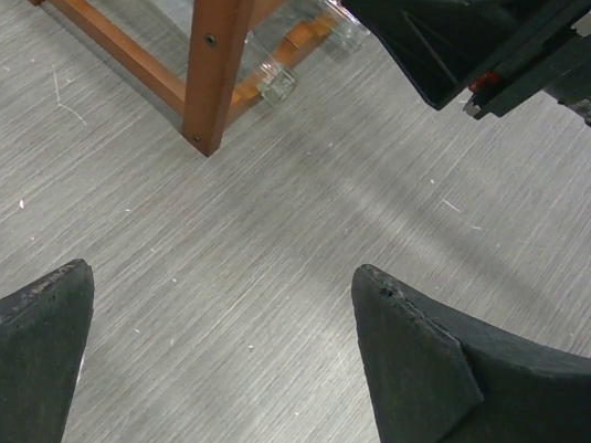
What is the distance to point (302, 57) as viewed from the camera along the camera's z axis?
0.418 m

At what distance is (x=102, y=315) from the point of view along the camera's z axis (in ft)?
1.016

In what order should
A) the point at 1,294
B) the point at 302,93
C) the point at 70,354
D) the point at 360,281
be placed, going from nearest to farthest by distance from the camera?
the point at 70,354
the point at 360,281
the point at 1,294
the point at 302,93

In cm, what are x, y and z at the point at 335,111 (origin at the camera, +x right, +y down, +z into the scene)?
(3.3, -9.6, 42.1)

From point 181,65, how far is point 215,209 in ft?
0.436

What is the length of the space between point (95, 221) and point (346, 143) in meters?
0.214

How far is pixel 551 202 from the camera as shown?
445mm

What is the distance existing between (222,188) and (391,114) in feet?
0.559

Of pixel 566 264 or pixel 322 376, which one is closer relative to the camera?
pixel 322 376

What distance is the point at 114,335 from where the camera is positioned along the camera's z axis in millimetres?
308

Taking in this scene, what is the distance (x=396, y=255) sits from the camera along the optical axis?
38.6 cm

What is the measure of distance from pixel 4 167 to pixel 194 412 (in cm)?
22.2

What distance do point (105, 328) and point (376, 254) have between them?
208 millimetres

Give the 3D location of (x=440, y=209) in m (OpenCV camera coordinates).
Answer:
(0.117, -0.010, 0.412)

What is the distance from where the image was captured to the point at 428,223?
0.404 meters

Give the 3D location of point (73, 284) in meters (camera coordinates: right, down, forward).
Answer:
(-0.061, 0.017, 0.124)

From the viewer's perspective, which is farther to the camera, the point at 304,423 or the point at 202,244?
the point at 202,244

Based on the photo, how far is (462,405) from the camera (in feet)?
0.274

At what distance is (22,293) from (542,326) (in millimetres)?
392

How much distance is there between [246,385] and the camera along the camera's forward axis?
321 millimetres

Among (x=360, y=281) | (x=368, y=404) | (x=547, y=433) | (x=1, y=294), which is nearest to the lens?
(x=547, y=433)

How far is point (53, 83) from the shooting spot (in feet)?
1.176

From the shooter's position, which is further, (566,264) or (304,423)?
(566,264)
